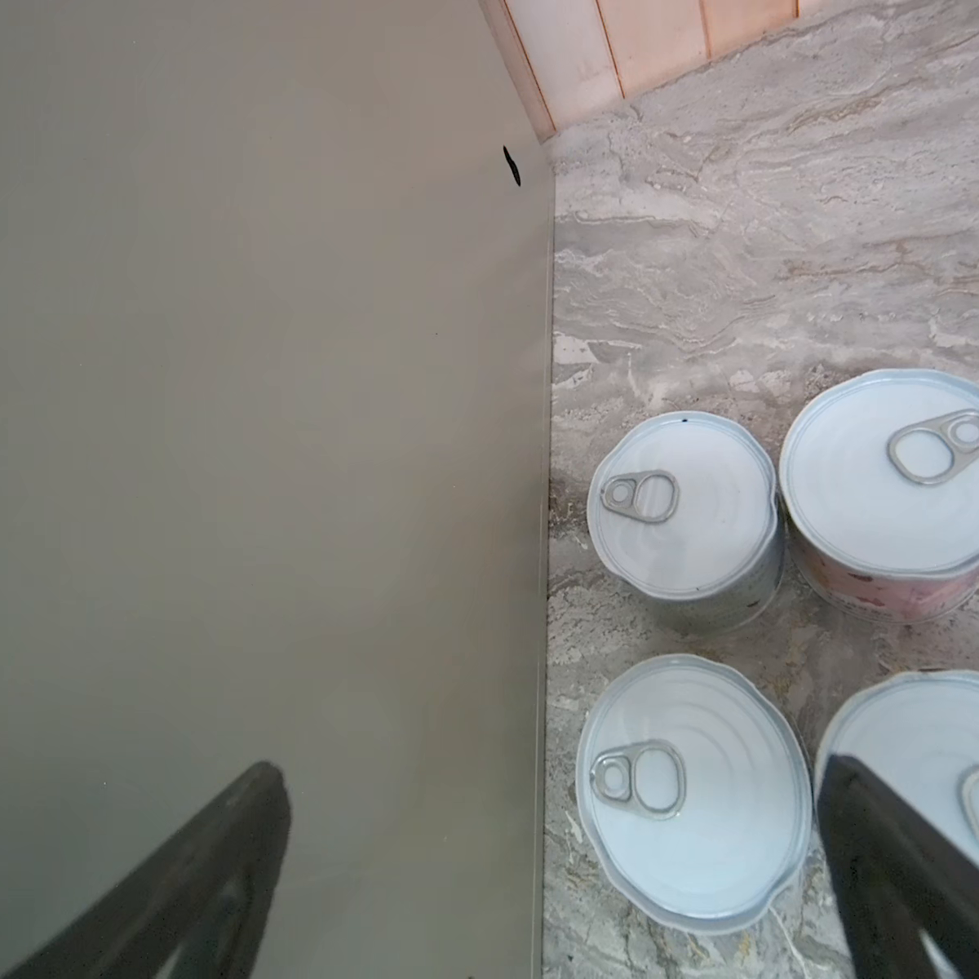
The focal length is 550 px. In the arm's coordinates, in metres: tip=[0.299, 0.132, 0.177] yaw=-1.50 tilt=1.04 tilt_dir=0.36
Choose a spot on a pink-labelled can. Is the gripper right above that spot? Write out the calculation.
Pink-labelled can: pixel (905, 460)
Where the gripper would land: (679, 794)
Gap right in the picture ~ 0.092 m
Gap up in the picture ~ 0.094 m
Picture right, in the arm's axes = (cos(yaw), sin(yaw)) = (cos(-1.50), sin(-1.50)) = (0.071, -0.997)
Picture up, in the arm's axes = (-sin(yaw), cos(yaw)) = (0.997, 0.071)
Move = gap right * picture right + gap up * picture up = 0.092 * (0.071, -0.997) + 0.094 * (0.997, 0.071) = (0.100, -0.085) m
New position = tip + move = (0.299, 0.132) + (0.100, -0.085) = (0.399, 0.047) m
Distance to move = sqrt(0.100**2 + (-0.085)**2) = 0.131 m
Lined up (within 0.02 m)? 0.131 >= 0.02, so no
